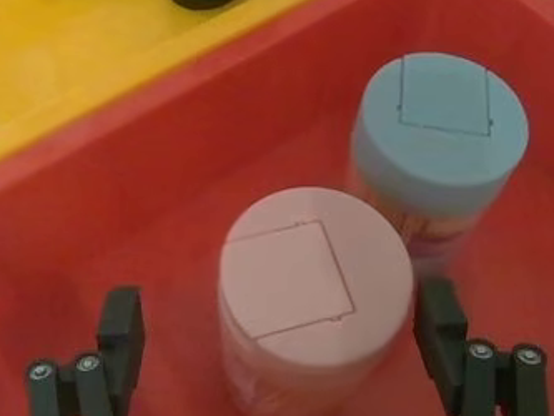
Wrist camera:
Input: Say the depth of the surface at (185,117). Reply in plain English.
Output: From the lens, the surface at (185,117) is about 22 cm away.
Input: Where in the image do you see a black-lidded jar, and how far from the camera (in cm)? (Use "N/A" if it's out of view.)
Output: N/A
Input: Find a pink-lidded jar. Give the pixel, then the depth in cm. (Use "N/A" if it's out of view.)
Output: (311,293), 17 cm
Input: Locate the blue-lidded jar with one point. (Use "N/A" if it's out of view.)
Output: (440,117)
